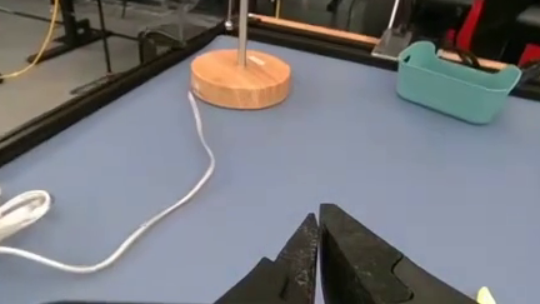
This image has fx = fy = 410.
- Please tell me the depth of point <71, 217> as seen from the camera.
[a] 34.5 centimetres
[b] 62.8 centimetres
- [a] 34.5 centimetres
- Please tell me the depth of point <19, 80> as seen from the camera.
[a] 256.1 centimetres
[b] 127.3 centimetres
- [a] 256.1 centimetres
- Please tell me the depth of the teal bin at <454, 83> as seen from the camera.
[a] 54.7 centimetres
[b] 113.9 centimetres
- [a] 54.7 centimetres
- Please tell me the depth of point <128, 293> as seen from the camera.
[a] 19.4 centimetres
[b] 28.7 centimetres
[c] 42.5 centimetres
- [b] 28.7 centimetres
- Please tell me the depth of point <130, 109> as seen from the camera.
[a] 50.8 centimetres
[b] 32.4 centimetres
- [a] 50.8 centimetres
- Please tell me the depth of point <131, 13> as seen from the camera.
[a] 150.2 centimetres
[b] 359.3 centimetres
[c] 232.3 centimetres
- [b] 359.3 centimetres
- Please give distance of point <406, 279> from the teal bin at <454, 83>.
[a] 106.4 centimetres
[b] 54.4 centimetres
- [b] 54.4 centimetres
